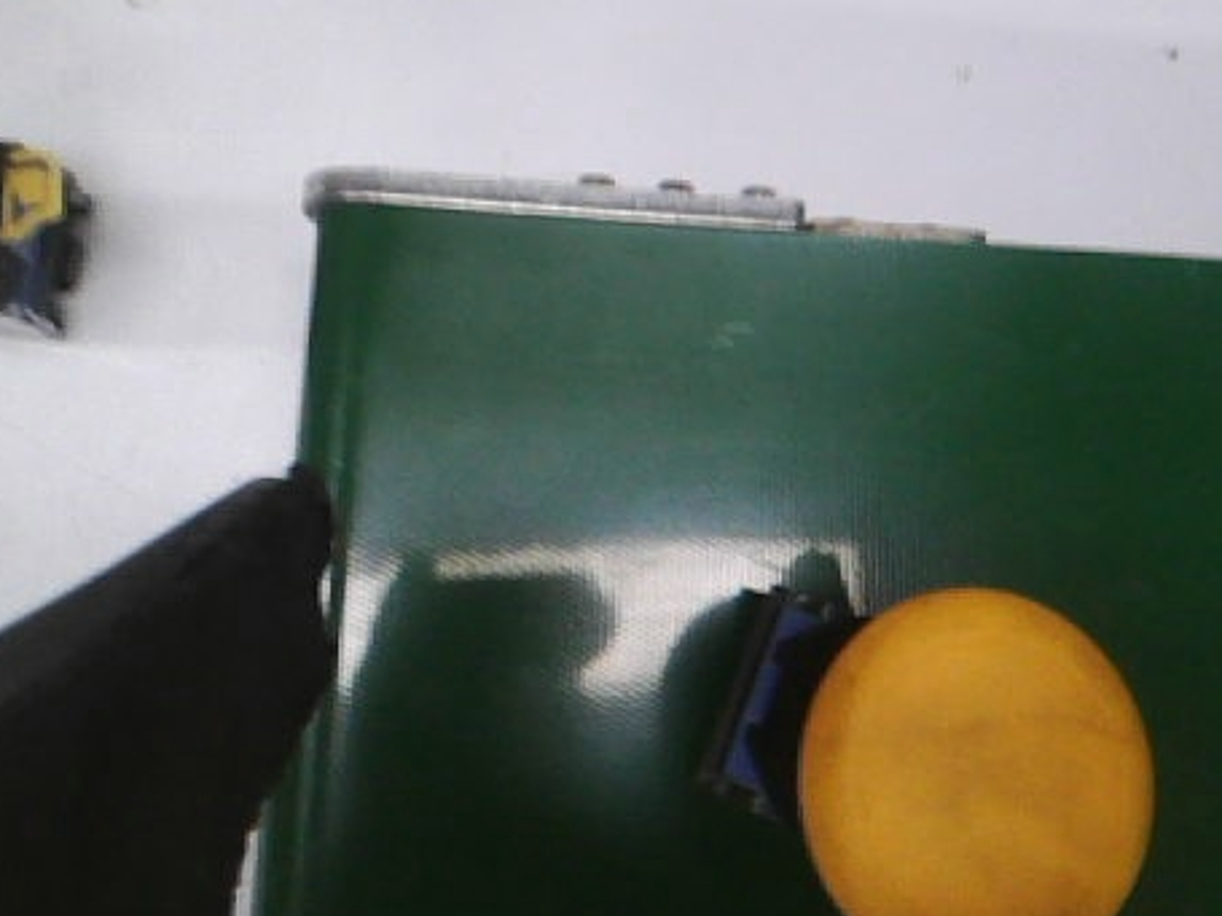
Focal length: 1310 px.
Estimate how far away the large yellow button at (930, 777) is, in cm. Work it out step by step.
Actual span ≈ 4.0 cm
Endpoints: (801, 777), (1153, 777)
Span in pixels = 1153 − 801 = 352 px
Depth = focal length × actual span / span in pixels = 1310 × 4.0 / 352 = 14.9 cm
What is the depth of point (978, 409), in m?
0.220
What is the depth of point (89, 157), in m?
0.269
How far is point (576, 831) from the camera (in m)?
0.194
